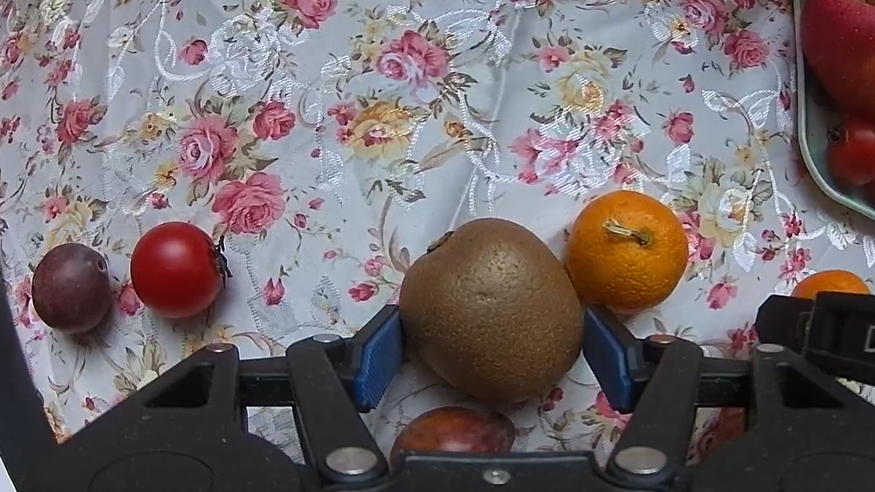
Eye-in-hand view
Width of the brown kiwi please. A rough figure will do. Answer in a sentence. I'd say 5 cm.
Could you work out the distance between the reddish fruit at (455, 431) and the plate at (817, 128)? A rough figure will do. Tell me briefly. Close to 21 cm.
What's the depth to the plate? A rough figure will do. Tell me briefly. Looks like 21 cm.
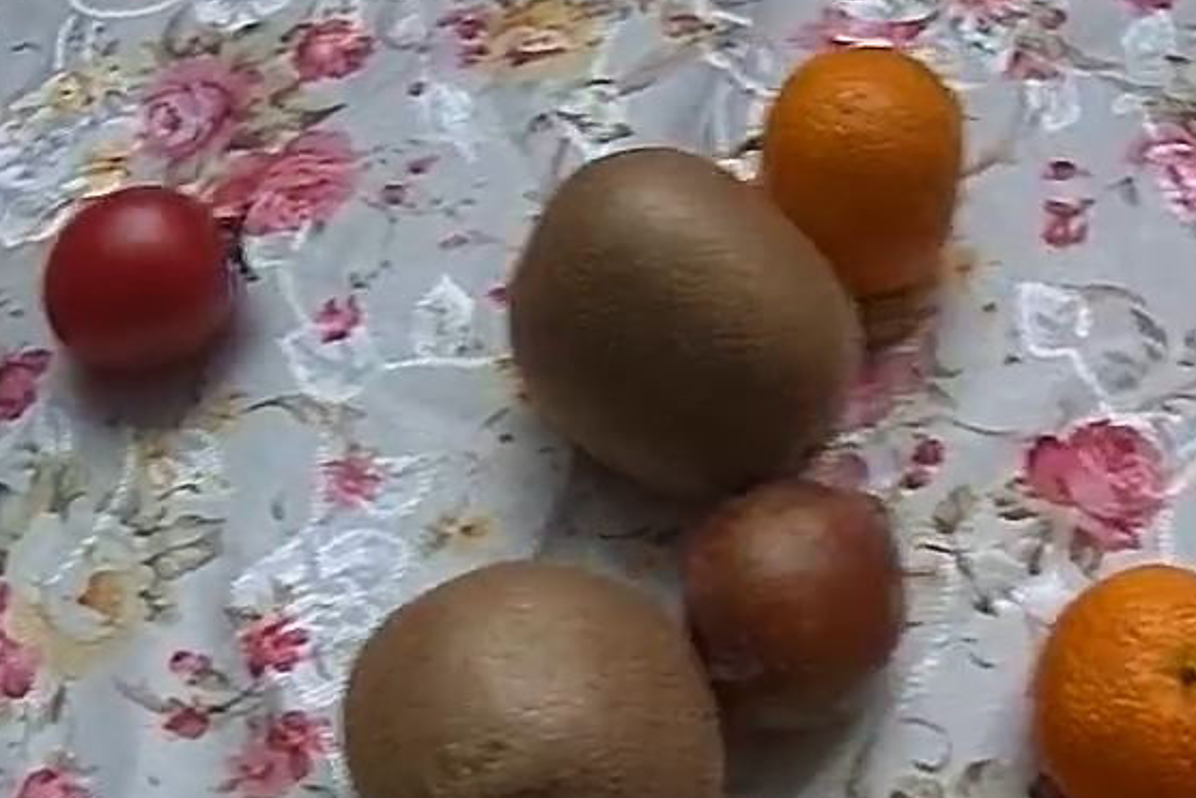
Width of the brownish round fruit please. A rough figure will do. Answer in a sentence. I'd say 3 cm.
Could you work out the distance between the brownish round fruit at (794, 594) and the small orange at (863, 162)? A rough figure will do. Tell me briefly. Close to 7 cm.
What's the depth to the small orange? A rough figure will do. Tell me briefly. Looks like 25 cm.
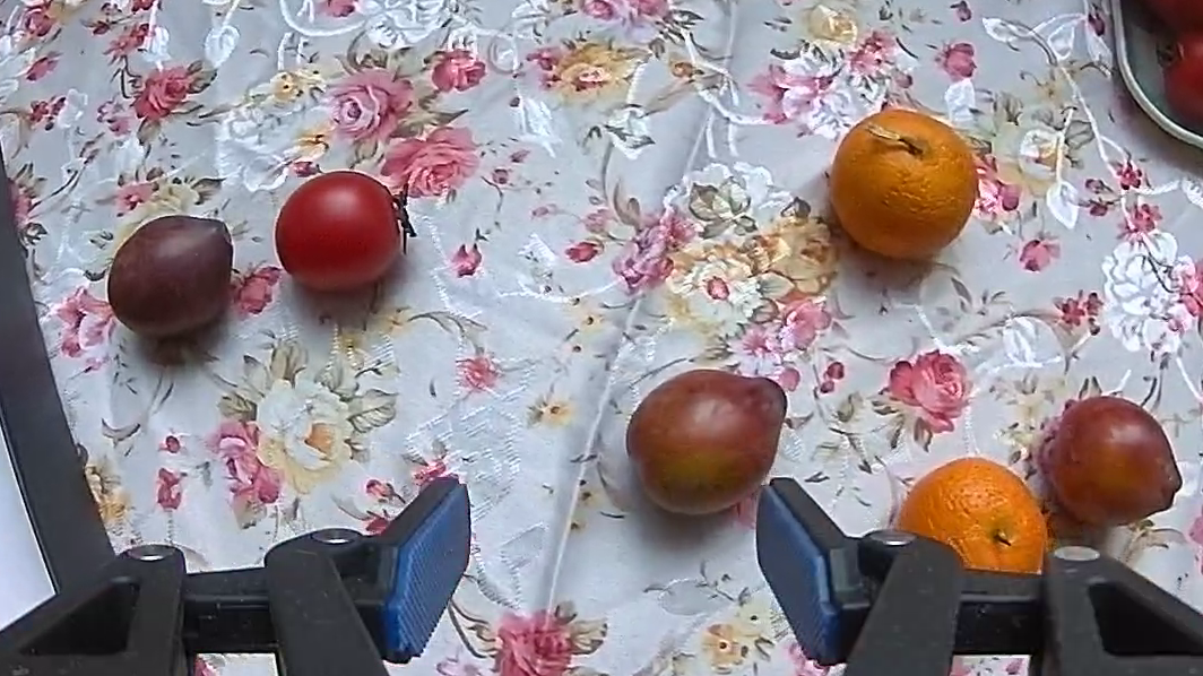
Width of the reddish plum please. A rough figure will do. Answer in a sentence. I'd say 4 cm.
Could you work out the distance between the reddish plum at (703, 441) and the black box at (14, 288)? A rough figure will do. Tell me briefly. Close to 21 cm.
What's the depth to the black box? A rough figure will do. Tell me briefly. Looks like 21 cm.
